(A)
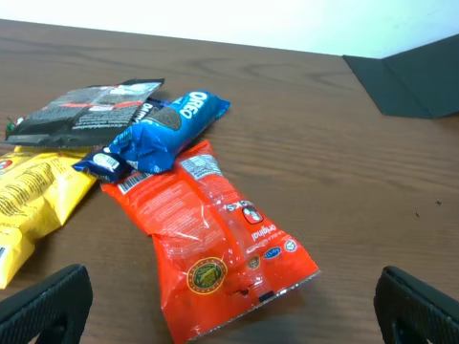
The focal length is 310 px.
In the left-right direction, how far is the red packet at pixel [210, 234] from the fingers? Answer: Left 0.5 inches.
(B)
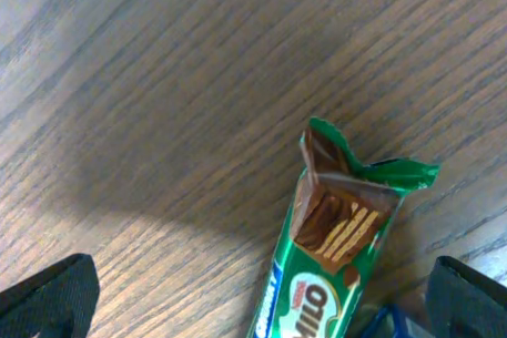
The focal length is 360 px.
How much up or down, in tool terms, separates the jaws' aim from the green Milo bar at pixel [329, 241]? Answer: Up 0.2 inches.
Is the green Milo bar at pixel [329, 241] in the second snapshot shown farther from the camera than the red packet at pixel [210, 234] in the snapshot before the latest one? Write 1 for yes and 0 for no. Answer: 0
